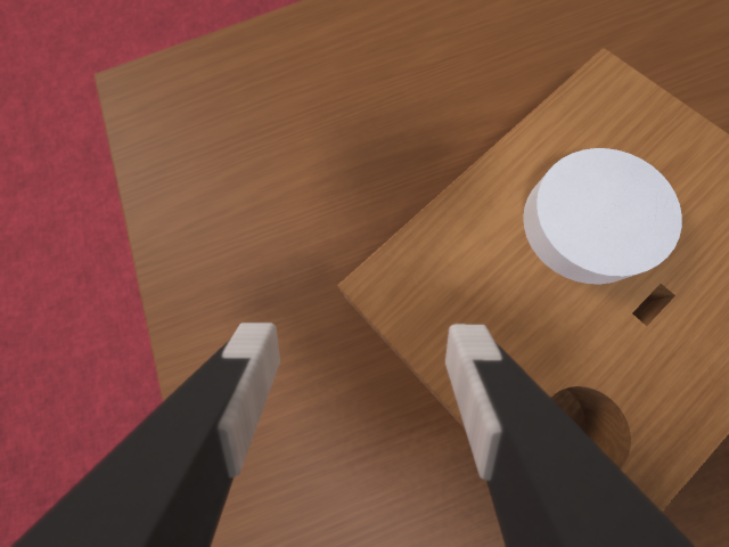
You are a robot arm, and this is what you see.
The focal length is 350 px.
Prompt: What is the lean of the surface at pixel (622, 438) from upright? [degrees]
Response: 0

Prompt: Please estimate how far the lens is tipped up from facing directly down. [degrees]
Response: 14

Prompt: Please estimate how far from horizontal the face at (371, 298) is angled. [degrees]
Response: 0

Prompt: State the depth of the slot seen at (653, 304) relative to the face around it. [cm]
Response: 1

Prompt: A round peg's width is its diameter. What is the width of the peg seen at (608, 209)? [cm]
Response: 5

